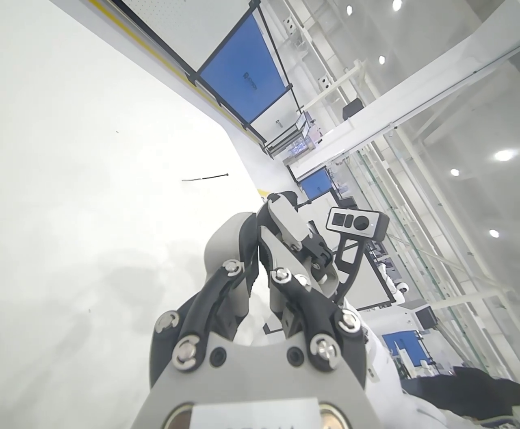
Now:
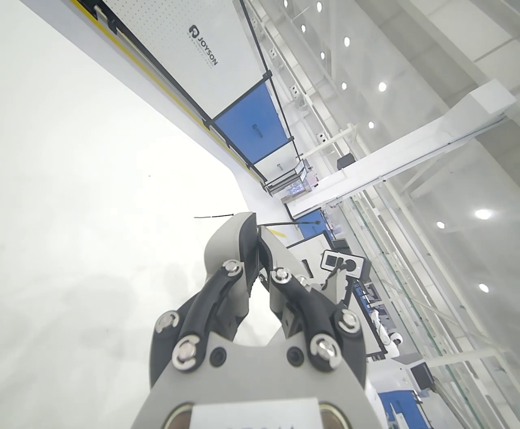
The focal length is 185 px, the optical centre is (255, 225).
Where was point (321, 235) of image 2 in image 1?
[328, 193]
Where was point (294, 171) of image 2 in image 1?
[295, 127]
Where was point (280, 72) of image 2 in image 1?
[271, 1]
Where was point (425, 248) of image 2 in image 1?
[435, 198]
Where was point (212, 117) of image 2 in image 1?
[196, 69]
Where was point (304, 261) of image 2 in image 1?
[310, 222]
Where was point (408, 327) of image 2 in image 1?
[413, 276]
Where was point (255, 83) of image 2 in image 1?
[241, 16]
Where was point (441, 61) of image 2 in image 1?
out of view
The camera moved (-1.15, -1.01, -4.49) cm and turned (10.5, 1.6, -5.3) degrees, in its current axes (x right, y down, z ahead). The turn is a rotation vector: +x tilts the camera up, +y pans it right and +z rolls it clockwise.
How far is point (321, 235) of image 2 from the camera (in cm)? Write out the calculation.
Same point in image 1: (328, 193)
Lens distortion: small
Without the rotation = (328, 193) rotated by (-10.5, -1.6, 5.3) degrees = (322, 234)
Disparity in x = 322 − 321 = 1 px, too small to triangulate
Depth ≈ 112.0 cm
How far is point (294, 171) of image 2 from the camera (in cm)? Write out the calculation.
Same point in image 1: (295, 127)
Lens distortion: small
Without the rotation = (295, 127) rotated by (-10.5, -1.6, 5.3) degrees = (294, 171)
Disparity in x = 294 − 294 = 0 px, too small to triangulate
Depth ≈ 346.7 cm
